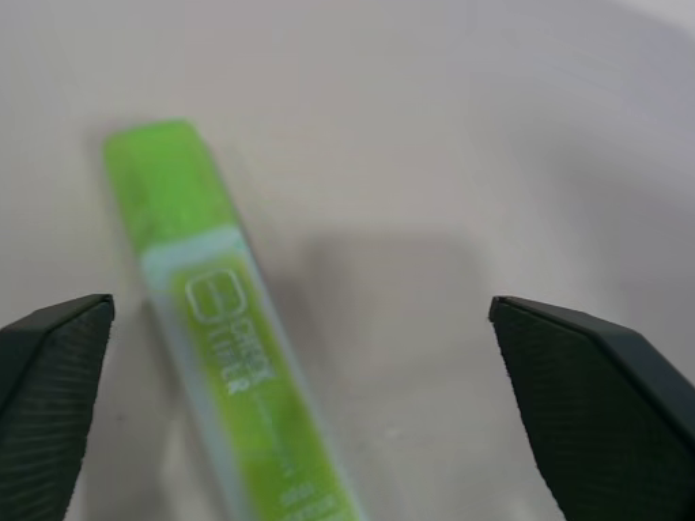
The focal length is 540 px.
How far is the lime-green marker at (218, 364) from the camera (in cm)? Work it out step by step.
Real size ≈ 2.2 cm
Opposite edges: (180, 379), (286, 339)
Size in pixels = √((286 - 180)² + (379 - 339)²) = 113 px
Distance = focal length · real size / size in pixels = 540 · 2.2 / 113 = 10.5 cm
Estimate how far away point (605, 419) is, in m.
0.069
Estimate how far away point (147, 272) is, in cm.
11.2
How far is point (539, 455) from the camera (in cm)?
8.5
